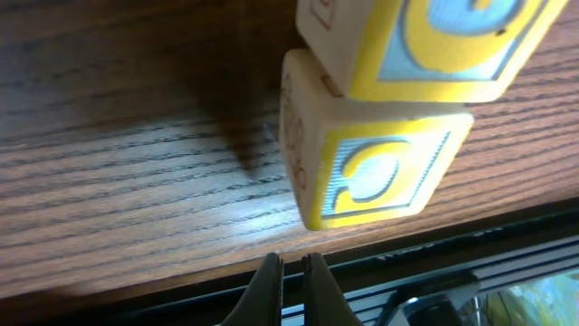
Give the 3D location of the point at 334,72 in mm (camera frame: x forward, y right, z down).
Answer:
(47, 7, -14)

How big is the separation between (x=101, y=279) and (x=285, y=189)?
8.0 cm

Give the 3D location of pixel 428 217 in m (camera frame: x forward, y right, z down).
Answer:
(0.136, 0.064, 0.025)

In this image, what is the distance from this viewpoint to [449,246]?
14.2cm

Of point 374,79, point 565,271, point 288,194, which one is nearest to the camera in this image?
point 374,79

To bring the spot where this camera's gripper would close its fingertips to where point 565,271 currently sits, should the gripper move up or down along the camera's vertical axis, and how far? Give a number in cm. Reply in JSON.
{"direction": "down", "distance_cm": 3.4}

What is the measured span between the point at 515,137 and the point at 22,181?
0.515 ft

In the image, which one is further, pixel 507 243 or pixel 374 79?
pixel 507 243

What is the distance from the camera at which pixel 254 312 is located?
6.0 cm

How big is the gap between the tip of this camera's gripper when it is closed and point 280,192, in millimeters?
25

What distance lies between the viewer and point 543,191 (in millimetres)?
145

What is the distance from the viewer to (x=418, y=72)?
0.04 meters

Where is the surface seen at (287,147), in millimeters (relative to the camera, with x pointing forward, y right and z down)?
(74, -1, -4)

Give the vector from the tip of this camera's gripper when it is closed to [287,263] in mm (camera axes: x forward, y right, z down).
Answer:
(39, -1, 12)

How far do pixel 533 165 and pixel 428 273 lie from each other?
6.5 cm

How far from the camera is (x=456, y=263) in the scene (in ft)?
0.44

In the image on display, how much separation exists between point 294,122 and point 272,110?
0.57 inches

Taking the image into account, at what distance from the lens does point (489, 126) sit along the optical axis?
3.97 inches

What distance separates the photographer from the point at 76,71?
6.0 cm

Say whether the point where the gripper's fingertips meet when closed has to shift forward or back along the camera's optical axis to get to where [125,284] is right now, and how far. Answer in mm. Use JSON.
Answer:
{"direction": "forward", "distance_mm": 22}

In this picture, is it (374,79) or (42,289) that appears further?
(42,289)

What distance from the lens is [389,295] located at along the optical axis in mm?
139

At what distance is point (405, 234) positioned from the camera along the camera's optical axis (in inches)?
5.60

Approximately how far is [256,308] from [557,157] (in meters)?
0.14

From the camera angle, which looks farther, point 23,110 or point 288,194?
point 288,194

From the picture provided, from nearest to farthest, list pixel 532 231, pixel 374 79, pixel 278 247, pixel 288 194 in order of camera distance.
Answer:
pixel 374 79
pixel 288 194
pixel 278 247
pixel 532 231

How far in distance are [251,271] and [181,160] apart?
7.2 centimetres
